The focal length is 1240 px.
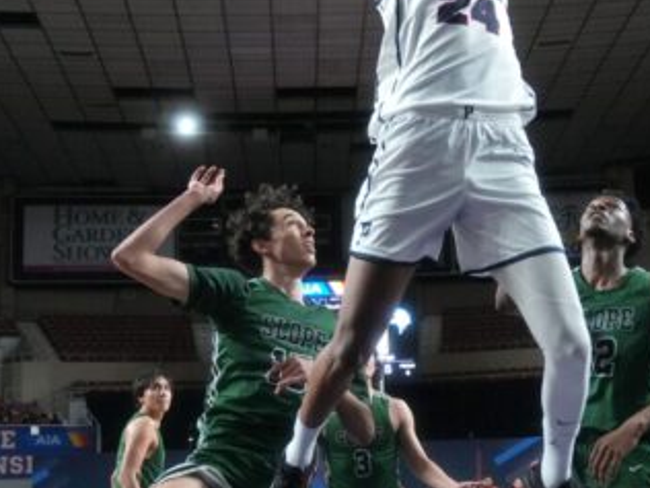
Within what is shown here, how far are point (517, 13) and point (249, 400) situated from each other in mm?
18294

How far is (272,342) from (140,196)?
1130 inches

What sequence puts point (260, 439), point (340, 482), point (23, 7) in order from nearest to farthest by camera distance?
1. point (260, 439)
2. point (340, 482)
3. point (23, 7)

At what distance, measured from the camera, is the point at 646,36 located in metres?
22.6

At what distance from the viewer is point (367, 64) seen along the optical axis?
2397 centimetres

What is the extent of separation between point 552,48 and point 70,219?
14636 millimetres

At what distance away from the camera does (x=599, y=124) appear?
92.6 ft

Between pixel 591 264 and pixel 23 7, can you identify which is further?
pixel 23 7

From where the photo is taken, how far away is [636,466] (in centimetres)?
398

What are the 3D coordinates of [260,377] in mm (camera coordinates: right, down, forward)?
(-205, 431, 4045)

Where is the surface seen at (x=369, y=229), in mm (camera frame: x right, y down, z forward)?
(120, -39, 3348)

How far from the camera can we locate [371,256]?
11.0 feet

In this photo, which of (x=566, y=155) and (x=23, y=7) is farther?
(x=566, y=155)

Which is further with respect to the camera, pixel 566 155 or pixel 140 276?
pixel 566 155

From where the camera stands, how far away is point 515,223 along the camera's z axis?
331 centimetres

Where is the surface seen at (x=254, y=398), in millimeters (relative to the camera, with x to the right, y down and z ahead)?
(-223, 492, 4011)

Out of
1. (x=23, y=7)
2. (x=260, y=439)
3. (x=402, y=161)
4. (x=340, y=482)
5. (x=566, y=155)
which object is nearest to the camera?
(x=402, y=161)

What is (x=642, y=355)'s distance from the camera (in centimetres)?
408

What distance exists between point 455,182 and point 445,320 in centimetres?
2947

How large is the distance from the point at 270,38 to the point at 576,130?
914cm

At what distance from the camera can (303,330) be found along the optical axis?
4.20 m

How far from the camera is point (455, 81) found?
11.0 feet

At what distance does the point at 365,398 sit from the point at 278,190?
2060 millimetres
